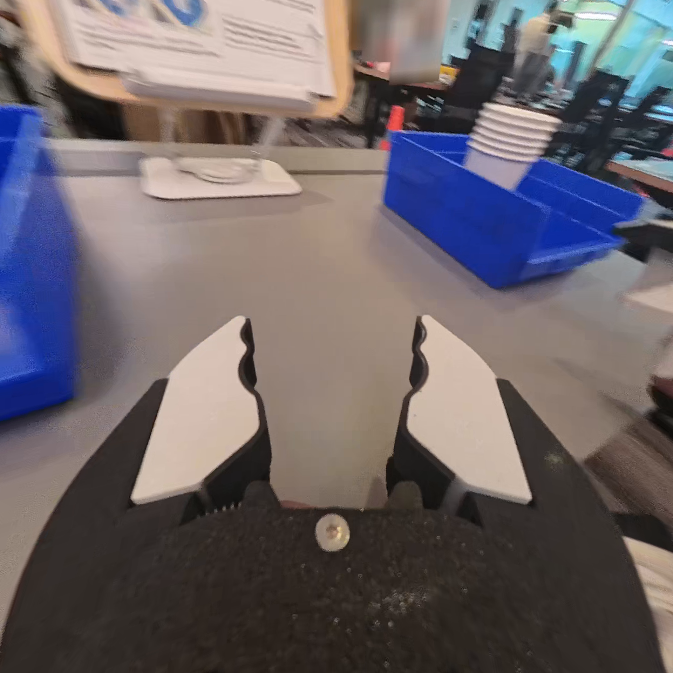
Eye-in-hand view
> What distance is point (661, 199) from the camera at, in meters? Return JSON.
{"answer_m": 1.177}
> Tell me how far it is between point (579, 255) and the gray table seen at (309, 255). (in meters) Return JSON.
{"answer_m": 0.324}
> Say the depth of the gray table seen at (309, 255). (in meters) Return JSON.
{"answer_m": 0.345}
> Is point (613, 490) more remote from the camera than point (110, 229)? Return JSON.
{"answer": true}
